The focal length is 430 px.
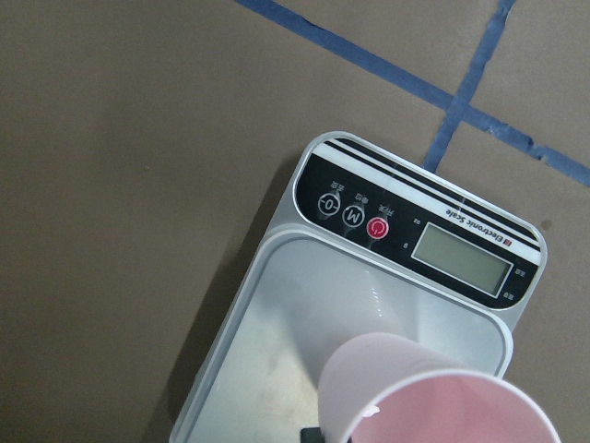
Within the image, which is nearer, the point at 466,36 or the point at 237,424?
the point at 237,424

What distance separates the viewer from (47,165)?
0.777 ft

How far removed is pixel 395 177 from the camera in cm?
22.9

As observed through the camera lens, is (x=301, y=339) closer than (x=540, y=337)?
Yes

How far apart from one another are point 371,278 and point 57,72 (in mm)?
202

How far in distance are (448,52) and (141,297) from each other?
0.734 ft

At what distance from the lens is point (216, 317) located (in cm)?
24.9

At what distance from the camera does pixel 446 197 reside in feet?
0.762

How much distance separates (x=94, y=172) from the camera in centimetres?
23.8

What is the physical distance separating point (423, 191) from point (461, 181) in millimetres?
34

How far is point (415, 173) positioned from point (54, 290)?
8.31 inches

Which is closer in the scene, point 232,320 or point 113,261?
point 232,320

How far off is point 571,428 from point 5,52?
400mm

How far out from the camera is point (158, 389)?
9.85 inches

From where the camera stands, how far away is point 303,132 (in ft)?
0.797

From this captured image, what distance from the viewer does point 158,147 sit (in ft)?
0.785

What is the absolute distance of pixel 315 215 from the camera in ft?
0.748

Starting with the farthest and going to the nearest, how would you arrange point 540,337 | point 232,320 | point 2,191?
point 540,337, point 2,191, point 232,320

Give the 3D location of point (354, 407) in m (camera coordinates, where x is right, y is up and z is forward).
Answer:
(0.022, -0.067, 0.157)

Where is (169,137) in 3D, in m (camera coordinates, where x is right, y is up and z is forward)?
(-0.070, 0.048, 0.239)

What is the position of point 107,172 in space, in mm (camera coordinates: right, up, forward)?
(-105, 29, 239)

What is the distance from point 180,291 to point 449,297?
14.7 cm

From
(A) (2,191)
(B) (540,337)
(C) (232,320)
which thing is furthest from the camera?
(B) (540,337)
